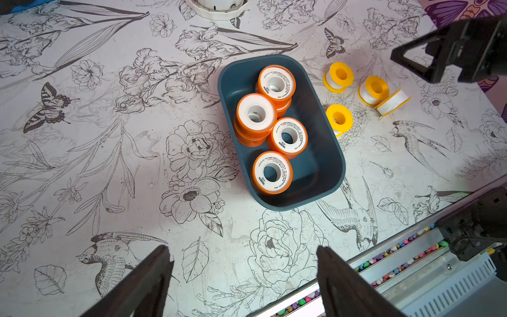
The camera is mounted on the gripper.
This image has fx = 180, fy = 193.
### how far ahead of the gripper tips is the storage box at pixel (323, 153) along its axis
223 millimeters.

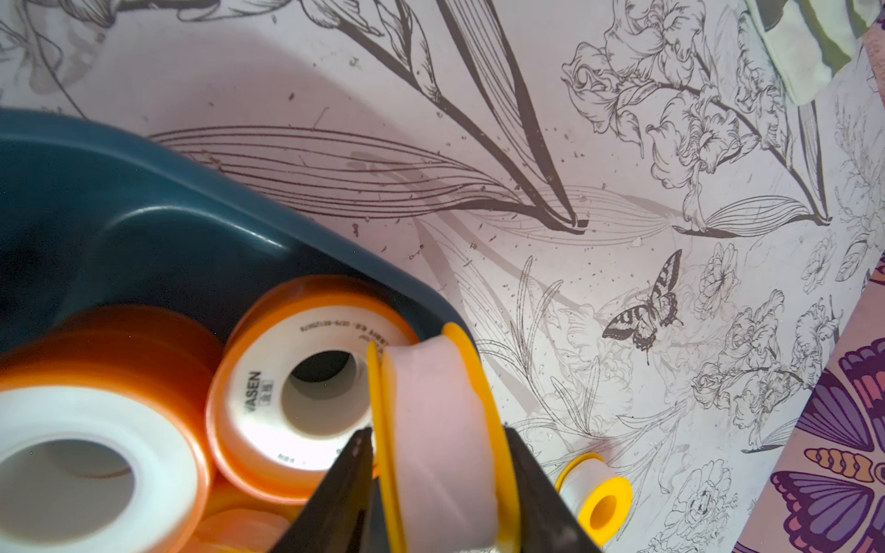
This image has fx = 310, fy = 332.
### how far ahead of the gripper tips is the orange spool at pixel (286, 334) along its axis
16 millimeters.

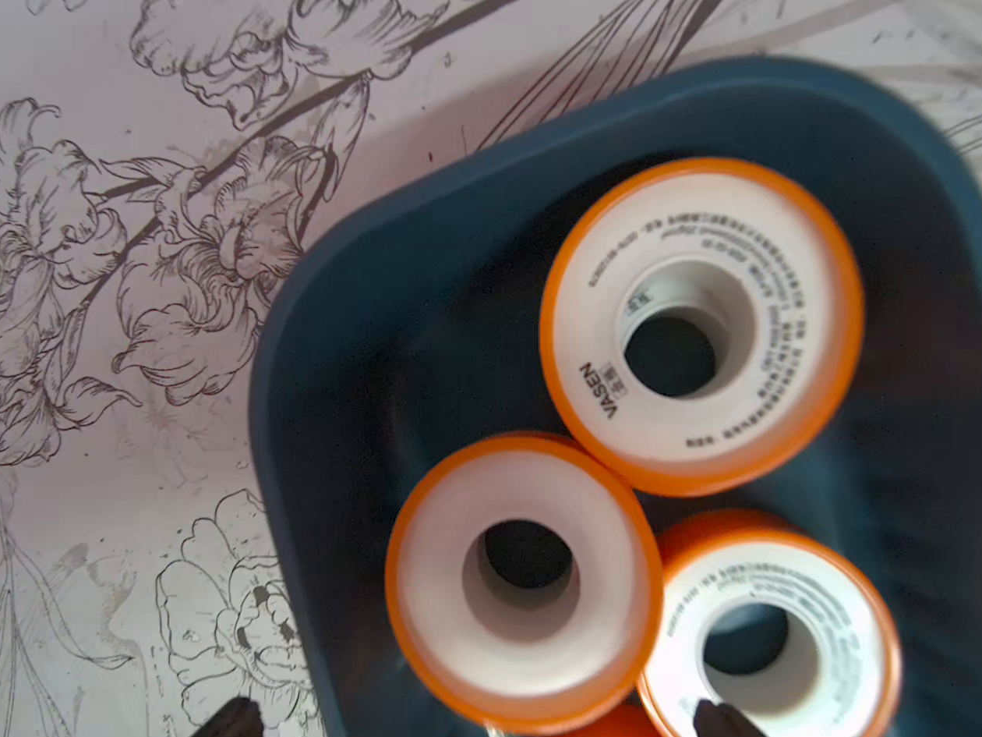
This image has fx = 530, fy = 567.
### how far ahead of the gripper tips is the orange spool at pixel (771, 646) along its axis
56 millimeters.

